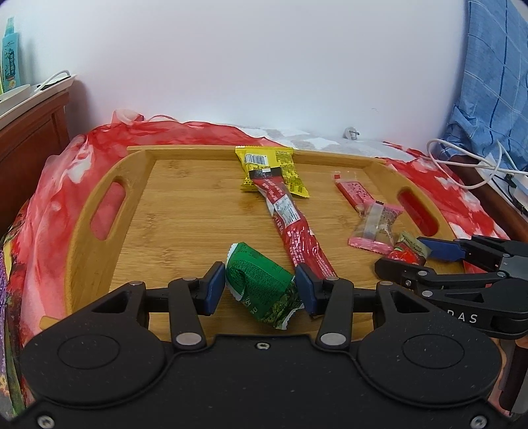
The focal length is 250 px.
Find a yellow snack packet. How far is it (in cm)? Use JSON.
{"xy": [253, 157], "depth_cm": 28.8}
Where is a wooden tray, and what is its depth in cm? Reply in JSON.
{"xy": [182, 213], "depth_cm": 23.1}
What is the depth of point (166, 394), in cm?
3.9
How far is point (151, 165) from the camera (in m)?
0.287
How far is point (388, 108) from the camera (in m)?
0.519
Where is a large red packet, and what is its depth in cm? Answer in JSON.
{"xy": [301, 245], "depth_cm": 19.5}
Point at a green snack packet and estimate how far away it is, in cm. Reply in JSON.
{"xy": [255, 280], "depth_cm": 13.5}
